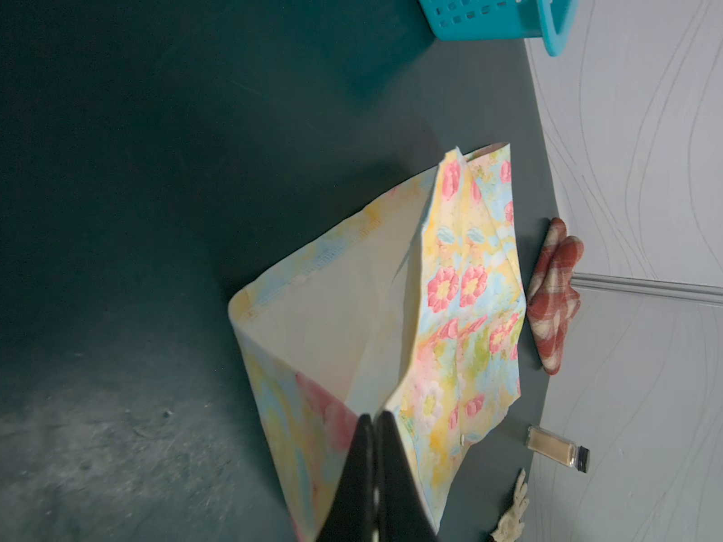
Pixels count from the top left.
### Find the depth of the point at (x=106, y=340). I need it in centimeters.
About 13.8cm.

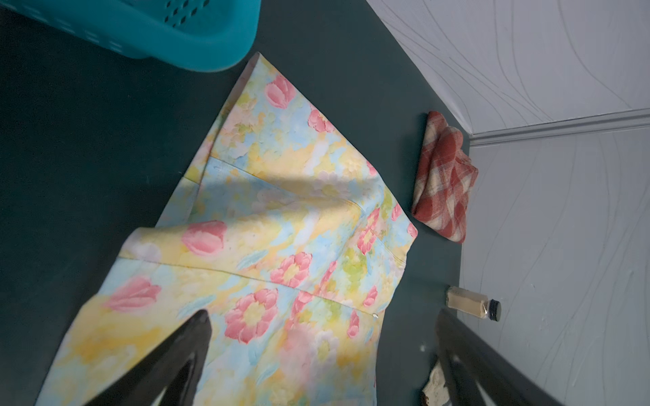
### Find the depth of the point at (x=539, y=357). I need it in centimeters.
About 52.3cm.

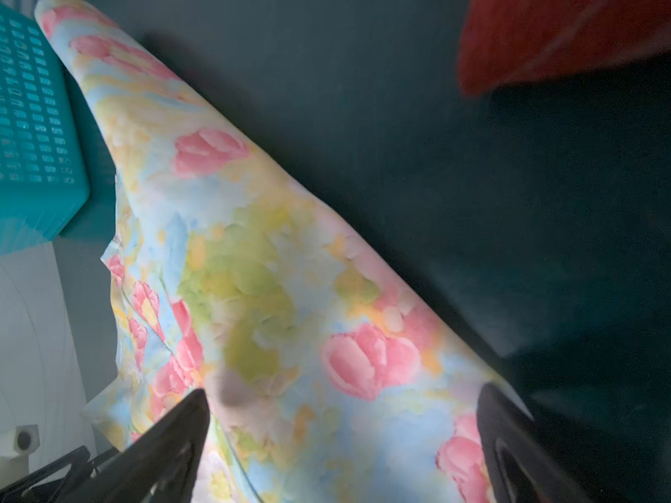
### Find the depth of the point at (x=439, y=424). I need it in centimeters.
About 9.8cm.

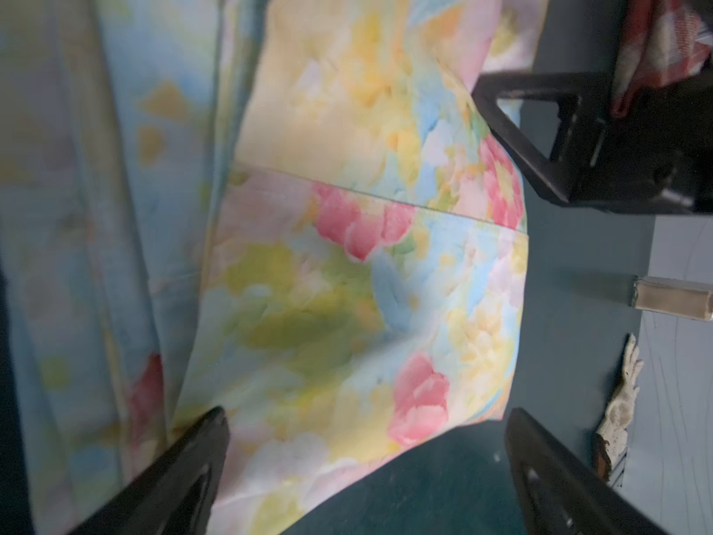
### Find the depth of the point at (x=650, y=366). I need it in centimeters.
About 49.6cm.

